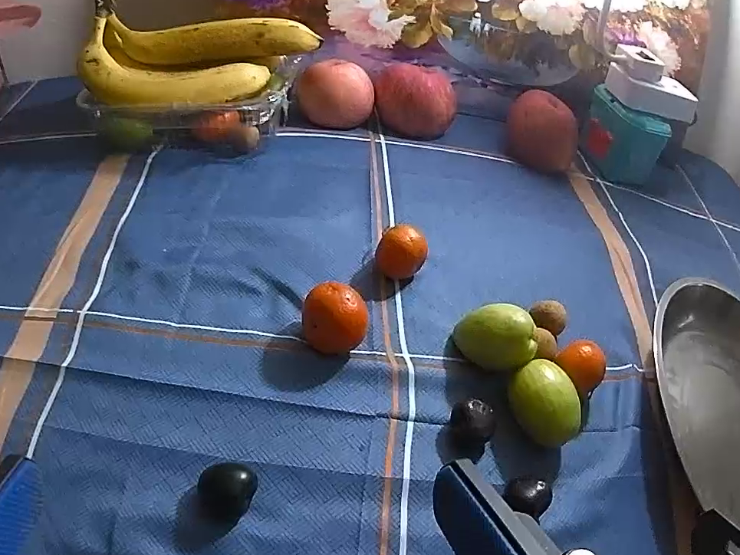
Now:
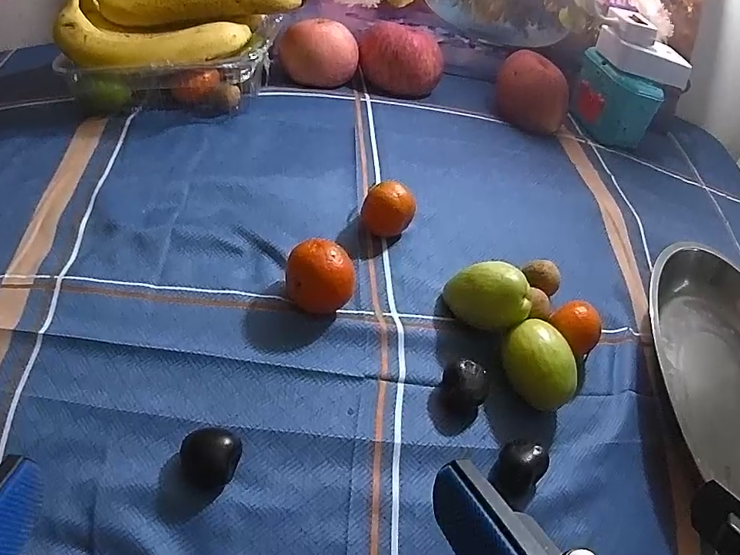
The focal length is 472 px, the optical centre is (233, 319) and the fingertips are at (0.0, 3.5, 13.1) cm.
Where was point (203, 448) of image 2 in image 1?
[220, 481]
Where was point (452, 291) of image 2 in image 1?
[461, 333]
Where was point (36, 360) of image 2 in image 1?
[58, 392]
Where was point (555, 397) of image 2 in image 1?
[559, 434]
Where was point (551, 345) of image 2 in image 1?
[556, 384]
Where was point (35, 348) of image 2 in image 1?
[58, 381]
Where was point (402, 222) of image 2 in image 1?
[414, 265]
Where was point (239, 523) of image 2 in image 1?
[253, 553]
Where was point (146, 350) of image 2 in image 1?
[166, 386]
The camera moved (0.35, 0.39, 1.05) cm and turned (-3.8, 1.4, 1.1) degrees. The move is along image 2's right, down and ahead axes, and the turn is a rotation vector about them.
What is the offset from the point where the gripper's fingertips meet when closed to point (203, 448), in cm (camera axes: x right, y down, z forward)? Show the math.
Match in image 1: (220, 481)
Lens distortion: too large to triangulate
Depth by eye ≈ 20.6 cm
Right of the camera ≈ -1.3 cm
Down from the camera ≈ 5.8 cm
From the fingertips = (right, down, depth) − fingertips = (-1.3, 5.8, 20.6) − (0.0, 3.5, 13.1) = (-1.3, 2.3, 7.5) cm
Between the fingers? no
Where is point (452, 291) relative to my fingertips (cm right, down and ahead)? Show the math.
Match in image 1: (461, 333)
Lens distortion: too large to triangulate
Depth by eye ≈ 25.0 cm
Right of the camera ≈ 12.5 cm
Down from the camera ≈ -1.6 cm
From the fingertips = (right, down, depth) − fingertips = (12.5, -1.6, 25.0) − (0.0, 3.5, 13.1) = (12.5, -5.1, 11.9) cm
Between the fingers? no
